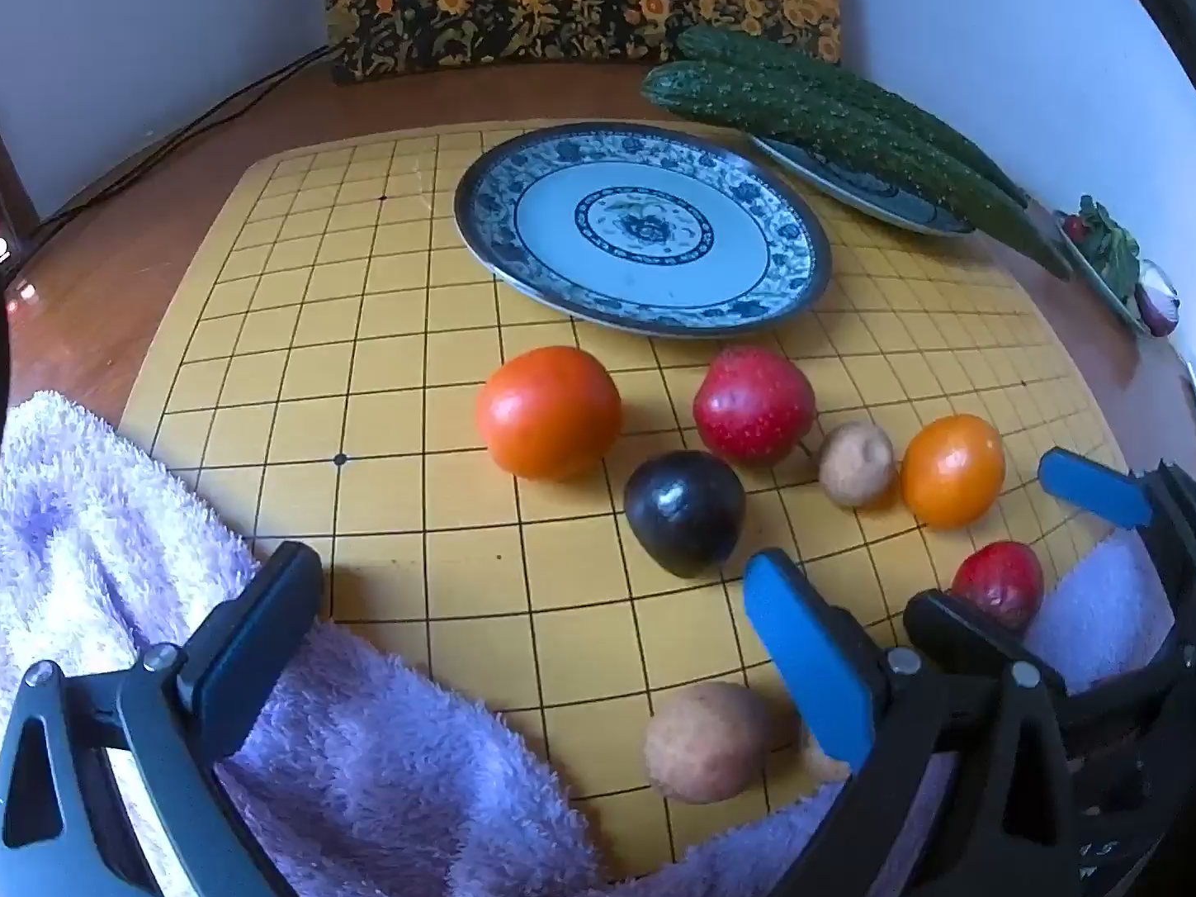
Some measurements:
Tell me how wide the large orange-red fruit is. 3.2 cm
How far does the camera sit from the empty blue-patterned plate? 17.0 cm
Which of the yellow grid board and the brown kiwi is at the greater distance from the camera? the yellow grid board
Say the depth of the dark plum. 9.8 cm
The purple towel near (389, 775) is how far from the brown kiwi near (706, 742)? 6.0 cm
